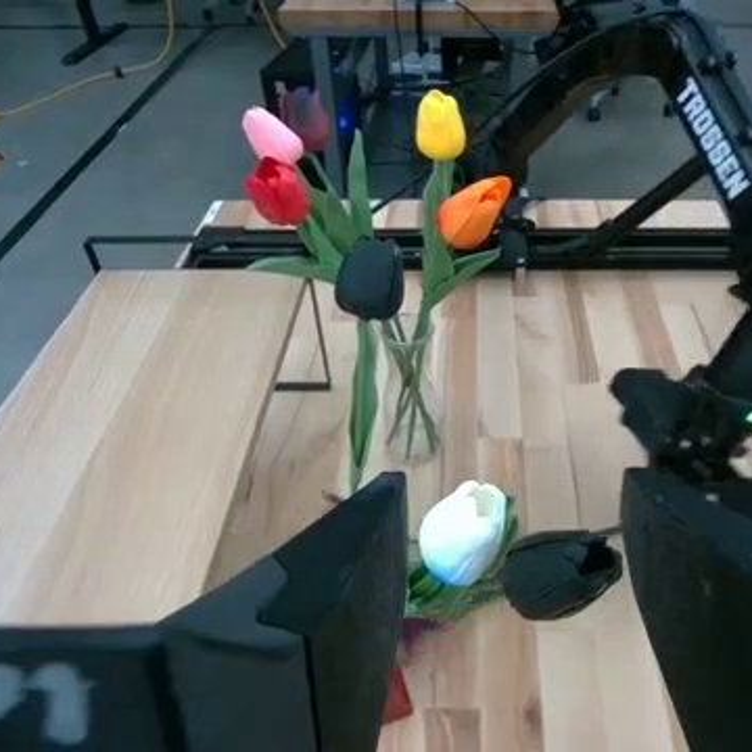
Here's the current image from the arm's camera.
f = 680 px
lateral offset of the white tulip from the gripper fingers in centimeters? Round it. 1 cm to the left
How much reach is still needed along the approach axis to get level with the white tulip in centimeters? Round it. 14 cm
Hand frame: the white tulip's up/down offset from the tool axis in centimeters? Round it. 9 cm down
